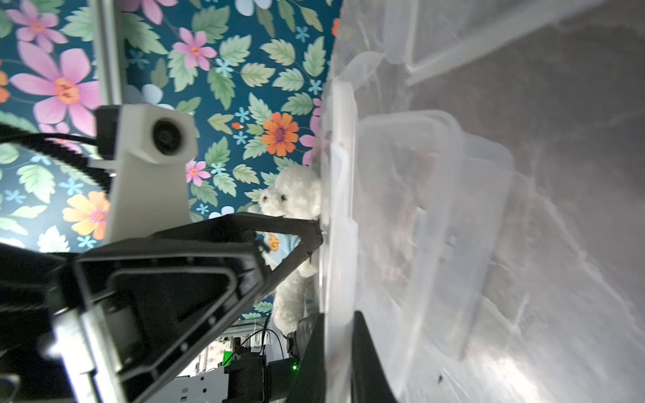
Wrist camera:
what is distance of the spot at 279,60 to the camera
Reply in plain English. By my estimate, the spot at 279,60 is 50.7 cm from the camera.
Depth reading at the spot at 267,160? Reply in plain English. The picture puts the spot at 267,160 at a depth of 58.9 cm.
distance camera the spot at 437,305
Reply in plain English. The camera sees the spot at 437,305 at a depth of 18.8 cm.
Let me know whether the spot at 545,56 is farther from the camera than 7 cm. yes
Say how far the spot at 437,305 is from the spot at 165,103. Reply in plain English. The spot at 437,305 and the spot at 165,103 are 59.4 cm apart.
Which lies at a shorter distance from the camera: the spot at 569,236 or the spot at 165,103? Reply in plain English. Of the spot at 569,236 and the spot at 165,103, the lower depth value goes to the spot at 569,236.
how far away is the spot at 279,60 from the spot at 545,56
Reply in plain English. Measured in 3D, the distance from the spot at 545,56 to the spot at 279,60 is 49.0 cm.
